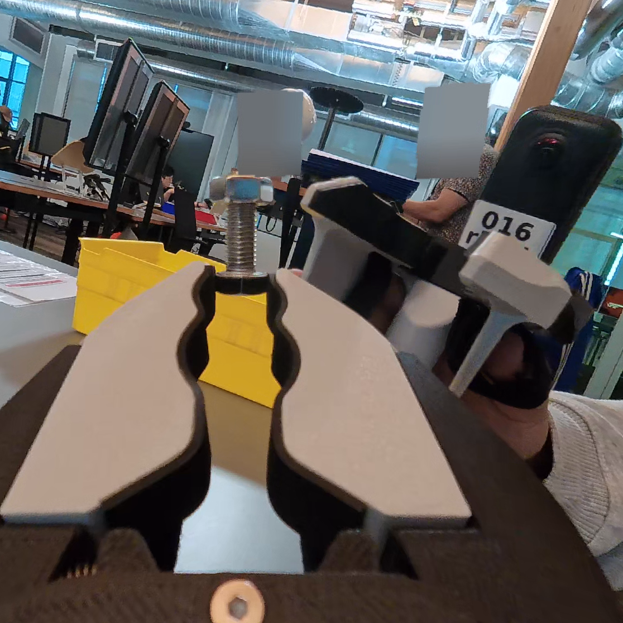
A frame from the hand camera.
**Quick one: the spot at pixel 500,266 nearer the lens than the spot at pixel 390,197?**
yes

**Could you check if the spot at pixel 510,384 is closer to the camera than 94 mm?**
no

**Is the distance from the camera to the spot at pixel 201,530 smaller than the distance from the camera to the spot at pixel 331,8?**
yes

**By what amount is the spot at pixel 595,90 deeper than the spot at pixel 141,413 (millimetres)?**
about 3537 mm

